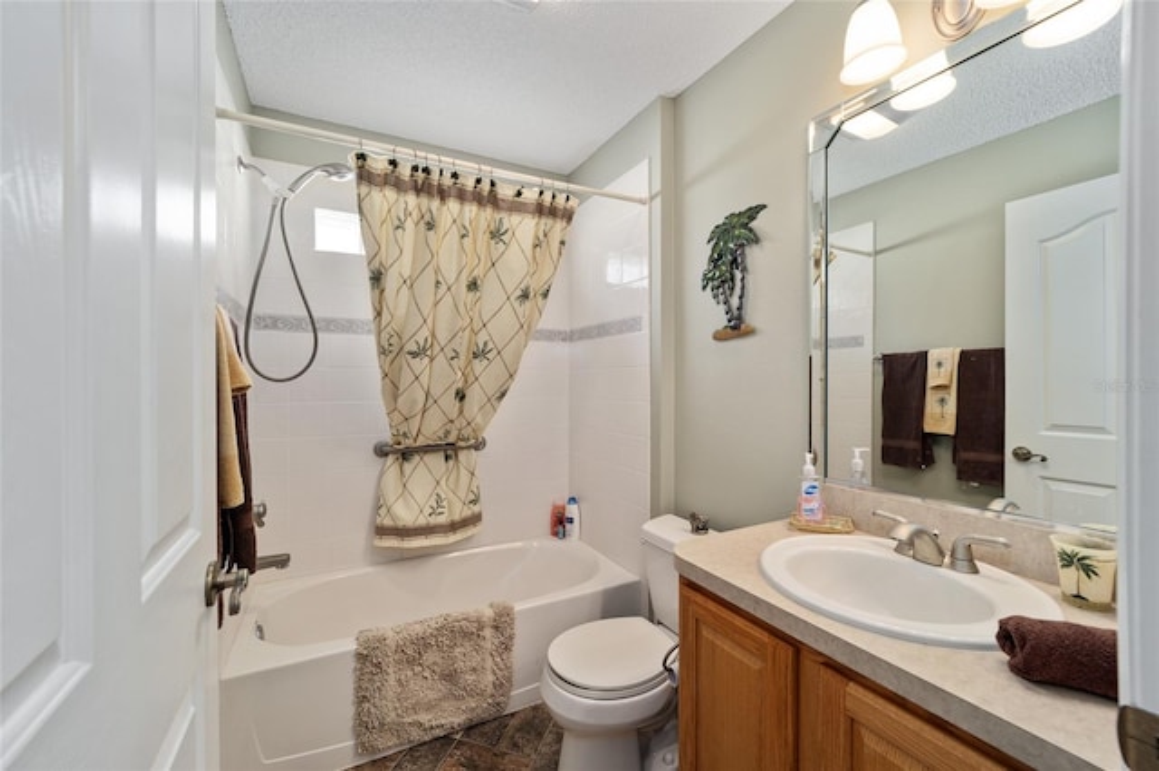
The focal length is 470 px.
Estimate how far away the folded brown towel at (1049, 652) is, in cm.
61.9
